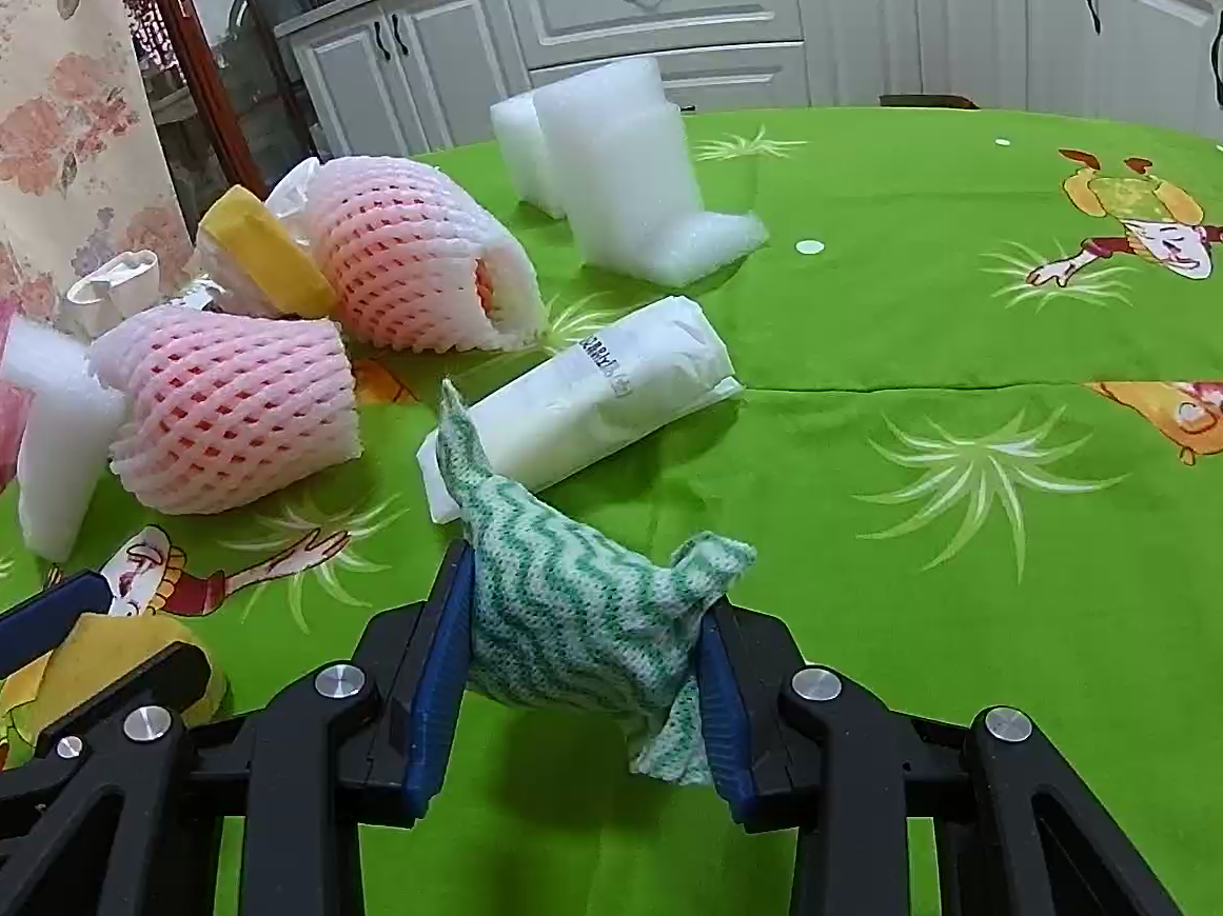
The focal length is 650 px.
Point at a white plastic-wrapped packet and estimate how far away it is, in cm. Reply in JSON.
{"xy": [603, 381], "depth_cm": 17.7}
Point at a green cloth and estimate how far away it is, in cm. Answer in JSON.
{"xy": [571, 602], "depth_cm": 9.9}
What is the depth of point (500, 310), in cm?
23.9
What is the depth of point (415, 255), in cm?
22.2
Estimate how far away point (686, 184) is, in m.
0.268
